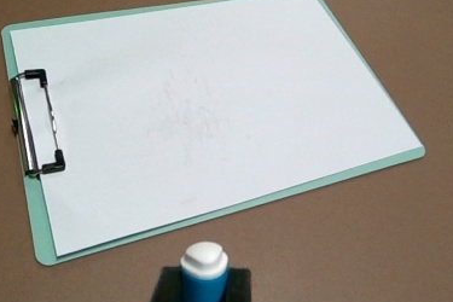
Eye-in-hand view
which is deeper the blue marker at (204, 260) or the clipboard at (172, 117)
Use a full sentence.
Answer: Of the blue marker at (204, 260) and the clipboard at (172, 117), the more distant from the viewpoint is the clipboard.
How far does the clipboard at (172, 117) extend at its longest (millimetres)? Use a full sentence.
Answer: The estimate for the length of the clipboard at (172, 117) is 309 millimetres.
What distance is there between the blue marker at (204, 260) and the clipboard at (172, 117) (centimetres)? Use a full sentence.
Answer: The clipboard at (172, 117) lies at a distance from the blue marker at (204, 260) of about 23.7 centimetres.
